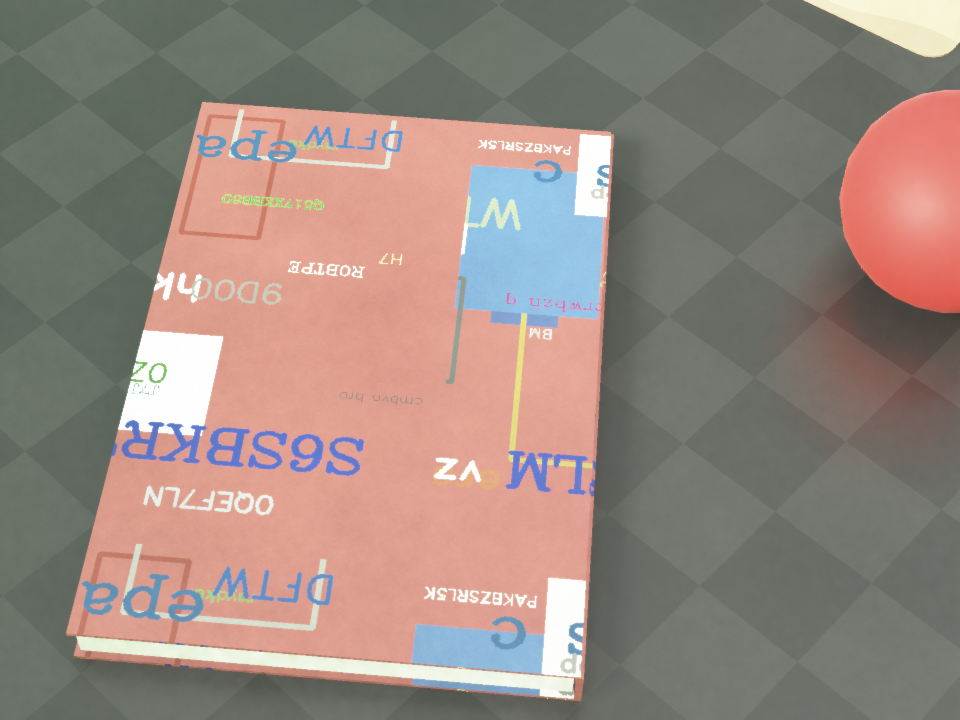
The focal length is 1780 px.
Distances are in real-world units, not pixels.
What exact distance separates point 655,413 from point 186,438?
0.458 ft

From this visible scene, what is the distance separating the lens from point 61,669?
48.1cm

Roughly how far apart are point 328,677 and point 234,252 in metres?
0.14

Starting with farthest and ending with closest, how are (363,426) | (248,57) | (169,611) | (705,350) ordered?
(248,57) → (705,350) → (363,426) → (169,611)

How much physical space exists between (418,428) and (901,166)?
16.1cm

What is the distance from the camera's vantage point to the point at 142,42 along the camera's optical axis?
63.1cm

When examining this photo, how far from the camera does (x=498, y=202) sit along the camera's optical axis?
0.57m

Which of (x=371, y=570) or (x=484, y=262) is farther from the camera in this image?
(x=484, y=262)

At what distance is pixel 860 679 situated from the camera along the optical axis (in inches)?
19.03

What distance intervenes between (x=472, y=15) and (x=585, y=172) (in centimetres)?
9.8

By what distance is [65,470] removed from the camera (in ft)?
1.71

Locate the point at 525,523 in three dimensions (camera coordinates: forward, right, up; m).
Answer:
(0.496, 0.013, -0.046)

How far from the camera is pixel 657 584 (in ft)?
1.64

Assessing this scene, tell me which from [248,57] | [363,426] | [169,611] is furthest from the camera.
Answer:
[248,57]

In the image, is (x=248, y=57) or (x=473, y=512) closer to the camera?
(x=473, y=512)

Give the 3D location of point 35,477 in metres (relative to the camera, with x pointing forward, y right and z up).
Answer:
(0.518, -0.129, -0.034)

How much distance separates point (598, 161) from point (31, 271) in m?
0.18

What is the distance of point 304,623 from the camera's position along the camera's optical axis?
47.5cm

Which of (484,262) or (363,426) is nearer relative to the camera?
(363,426)

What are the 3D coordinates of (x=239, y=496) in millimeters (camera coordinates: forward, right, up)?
(500, -67, -38)

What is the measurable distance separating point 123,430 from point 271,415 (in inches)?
1.67

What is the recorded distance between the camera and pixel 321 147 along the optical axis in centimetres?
58.3

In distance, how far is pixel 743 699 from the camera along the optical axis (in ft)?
1.57
